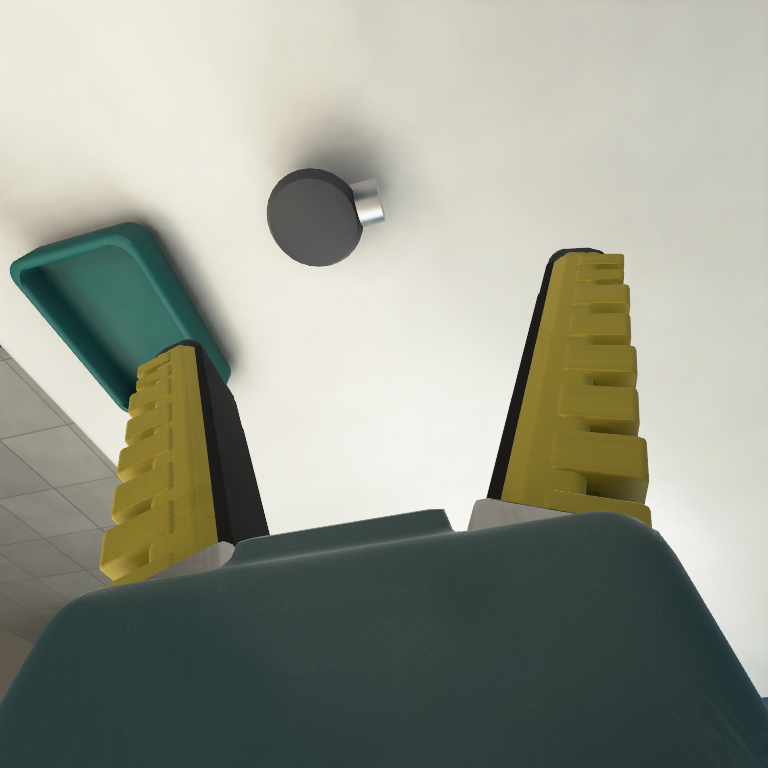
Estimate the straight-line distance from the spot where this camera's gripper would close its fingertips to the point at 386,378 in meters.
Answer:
0.19

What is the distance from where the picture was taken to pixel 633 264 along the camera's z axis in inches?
10.78

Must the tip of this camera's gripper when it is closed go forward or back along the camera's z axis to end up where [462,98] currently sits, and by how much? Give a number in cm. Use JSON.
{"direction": "forward", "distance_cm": 7.9}

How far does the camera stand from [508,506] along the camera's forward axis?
0.06 m

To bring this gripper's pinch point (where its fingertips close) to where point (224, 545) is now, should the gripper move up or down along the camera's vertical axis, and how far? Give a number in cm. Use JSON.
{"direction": "down", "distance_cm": 4.1}

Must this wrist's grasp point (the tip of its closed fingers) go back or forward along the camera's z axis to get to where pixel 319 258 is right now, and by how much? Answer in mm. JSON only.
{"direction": "forward", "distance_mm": 89}

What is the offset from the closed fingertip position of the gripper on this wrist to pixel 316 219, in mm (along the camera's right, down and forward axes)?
(-31, -67, 76)

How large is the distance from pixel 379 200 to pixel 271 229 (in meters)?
0.06

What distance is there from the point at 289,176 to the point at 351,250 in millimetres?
46

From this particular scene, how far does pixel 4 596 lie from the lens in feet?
7.77

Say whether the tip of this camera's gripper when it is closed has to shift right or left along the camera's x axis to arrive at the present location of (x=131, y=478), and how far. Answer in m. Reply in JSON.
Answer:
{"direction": "left", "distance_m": 0.052}

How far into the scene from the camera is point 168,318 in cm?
28.6

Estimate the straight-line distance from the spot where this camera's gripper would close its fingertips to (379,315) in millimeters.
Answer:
157

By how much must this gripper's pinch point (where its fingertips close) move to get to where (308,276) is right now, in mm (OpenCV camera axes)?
(-45, -53, 136)

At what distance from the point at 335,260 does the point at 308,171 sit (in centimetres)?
4.4

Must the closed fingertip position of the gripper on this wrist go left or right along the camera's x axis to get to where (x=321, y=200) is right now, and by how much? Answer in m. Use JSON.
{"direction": "left", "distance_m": 0.027}

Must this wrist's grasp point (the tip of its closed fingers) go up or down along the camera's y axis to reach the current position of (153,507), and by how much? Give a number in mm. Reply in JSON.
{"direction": "down", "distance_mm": 39}

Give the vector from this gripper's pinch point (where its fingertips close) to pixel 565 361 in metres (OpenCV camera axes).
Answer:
(0.038, 0.011, -0.056)

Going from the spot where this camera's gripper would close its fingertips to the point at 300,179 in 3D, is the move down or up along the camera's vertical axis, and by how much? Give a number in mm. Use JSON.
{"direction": "up", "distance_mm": 82}

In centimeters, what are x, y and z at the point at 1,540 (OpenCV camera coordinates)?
(-181.2, 74.2, 204.0)
